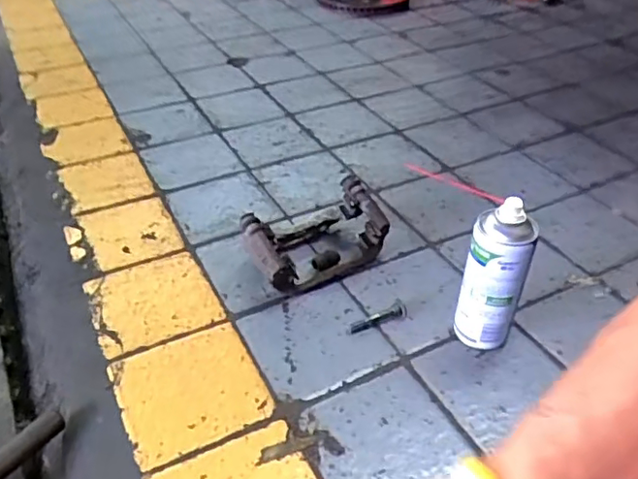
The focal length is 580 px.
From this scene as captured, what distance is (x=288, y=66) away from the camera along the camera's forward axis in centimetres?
134.8

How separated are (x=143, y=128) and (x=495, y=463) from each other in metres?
0.992

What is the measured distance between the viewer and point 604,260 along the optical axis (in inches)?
31.74

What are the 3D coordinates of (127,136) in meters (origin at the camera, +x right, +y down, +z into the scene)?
(-0.362, -0.195, 1.092)

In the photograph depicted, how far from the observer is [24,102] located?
3.928 ft

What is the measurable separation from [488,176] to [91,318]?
66.1 centimetres

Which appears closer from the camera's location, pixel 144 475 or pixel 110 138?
pixel 144 475

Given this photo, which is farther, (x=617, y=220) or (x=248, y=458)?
(x=617, y=220)

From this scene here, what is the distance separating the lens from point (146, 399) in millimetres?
623

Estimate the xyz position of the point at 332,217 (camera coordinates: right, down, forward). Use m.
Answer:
(0.019, -0.031, 0.826)

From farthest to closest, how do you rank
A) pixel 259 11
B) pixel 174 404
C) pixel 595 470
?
pixel 259 11 > pixel 174 404 > pixel 595 470

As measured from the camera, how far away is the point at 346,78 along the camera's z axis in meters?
1.301

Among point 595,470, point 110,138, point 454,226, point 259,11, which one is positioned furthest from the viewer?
point 259,11

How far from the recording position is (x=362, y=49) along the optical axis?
143.0 cm

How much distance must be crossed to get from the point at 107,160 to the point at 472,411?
2.426ft

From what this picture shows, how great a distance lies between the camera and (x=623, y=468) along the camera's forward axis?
25.8cm

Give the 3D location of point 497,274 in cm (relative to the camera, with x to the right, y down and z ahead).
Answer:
(18.7, 3.7, 60.3)

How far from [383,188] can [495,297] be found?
1.204ft

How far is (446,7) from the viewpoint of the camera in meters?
1.685

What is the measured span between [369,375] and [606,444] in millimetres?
405

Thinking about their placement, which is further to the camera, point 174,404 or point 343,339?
point 343,339

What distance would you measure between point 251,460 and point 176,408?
0.338ft

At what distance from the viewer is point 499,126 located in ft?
3.663
